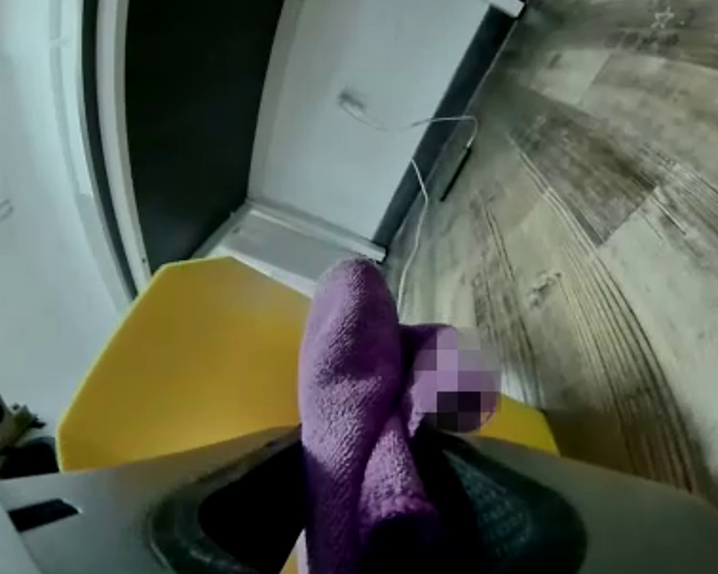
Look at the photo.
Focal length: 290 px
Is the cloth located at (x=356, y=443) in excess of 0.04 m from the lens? yes
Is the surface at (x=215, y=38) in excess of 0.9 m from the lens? no
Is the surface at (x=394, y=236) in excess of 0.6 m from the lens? yes
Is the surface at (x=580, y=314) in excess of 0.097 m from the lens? yes
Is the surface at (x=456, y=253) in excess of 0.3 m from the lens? yes
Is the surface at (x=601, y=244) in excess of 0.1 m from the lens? yes
